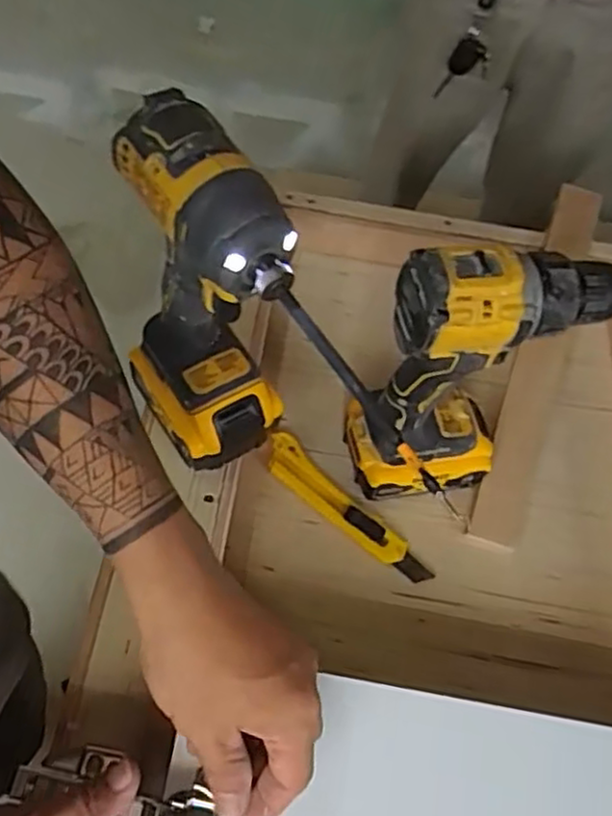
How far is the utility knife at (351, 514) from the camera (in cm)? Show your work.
Edges: (267, 439), (420, 582)
True span across the view ≈ 17.5 cm
Apparent span = √((420 - 267)² + (582 - 439)²) = 209 px
Focal length ≈ 700 px
Depth = focal length × true span / apparent span = 700 × 17.5 / 209 = 58.6 cm
